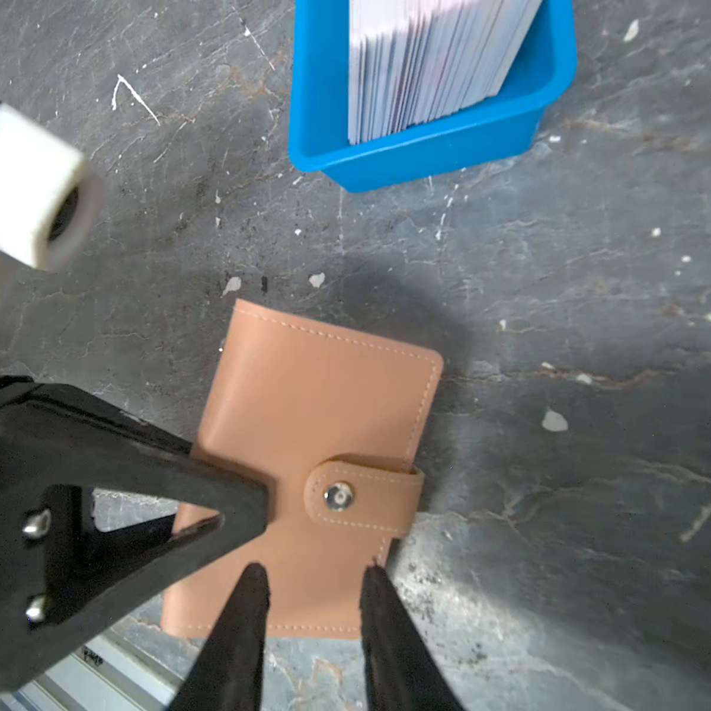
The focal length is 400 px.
How far does the blue tray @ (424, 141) sit to either side of the jaws? A rough figure will do.
Answer:
Right 36 millimetres.
21 millimetres forward along the gripper axis — would that still leave it short of the tan leather card holder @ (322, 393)? True or false?
Answer:
True.
would 200 millimetres of forward travel leave the gripper short of the blue tray
True or false?
Answer:
False.
